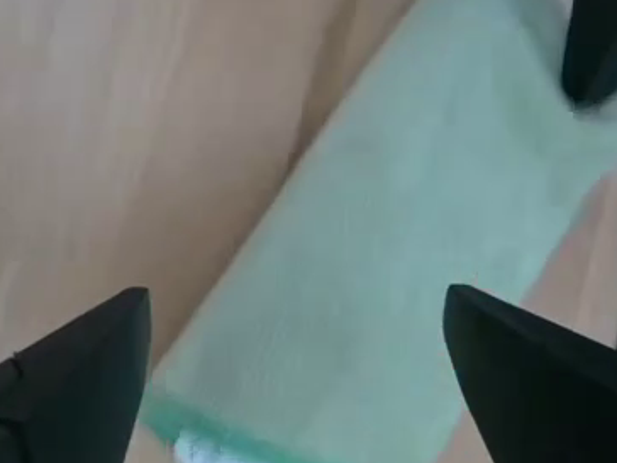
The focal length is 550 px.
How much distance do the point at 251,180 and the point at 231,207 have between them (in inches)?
0.44

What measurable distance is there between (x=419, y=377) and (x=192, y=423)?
79 mm

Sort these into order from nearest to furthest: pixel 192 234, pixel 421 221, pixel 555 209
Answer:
1. pixel 192 234
2. pixel 421 221
3. pixel 555 209

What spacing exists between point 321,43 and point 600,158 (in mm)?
119

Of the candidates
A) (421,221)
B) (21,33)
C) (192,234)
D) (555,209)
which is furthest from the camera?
(555,209)

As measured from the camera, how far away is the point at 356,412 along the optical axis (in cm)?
17.9

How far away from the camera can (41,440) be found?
60mm

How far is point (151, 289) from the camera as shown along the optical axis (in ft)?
0.52

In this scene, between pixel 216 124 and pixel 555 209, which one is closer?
pixel 216 124

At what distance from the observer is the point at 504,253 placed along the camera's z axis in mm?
209

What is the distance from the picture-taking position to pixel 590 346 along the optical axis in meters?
0.08

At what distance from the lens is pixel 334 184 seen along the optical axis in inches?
7.04

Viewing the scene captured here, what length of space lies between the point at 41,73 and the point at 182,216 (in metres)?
0.06

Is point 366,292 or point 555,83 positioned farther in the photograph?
point 555,83

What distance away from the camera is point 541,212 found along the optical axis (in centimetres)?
21.5

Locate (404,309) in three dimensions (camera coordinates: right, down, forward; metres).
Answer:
(0.031, 0.026, 0.188)

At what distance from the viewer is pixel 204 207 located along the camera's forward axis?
0.543ft

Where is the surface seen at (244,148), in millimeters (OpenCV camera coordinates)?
(-20, -26, 171)

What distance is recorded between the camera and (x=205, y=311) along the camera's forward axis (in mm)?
160

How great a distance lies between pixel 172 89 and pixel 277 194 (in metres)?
0.05

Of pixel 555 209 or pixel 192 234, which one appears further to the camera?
pixel 555 209

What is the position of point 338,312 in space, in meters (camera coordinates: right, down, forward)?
(0.009, 0.026, 0.177)

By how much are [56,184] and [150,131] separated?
30 millimetres
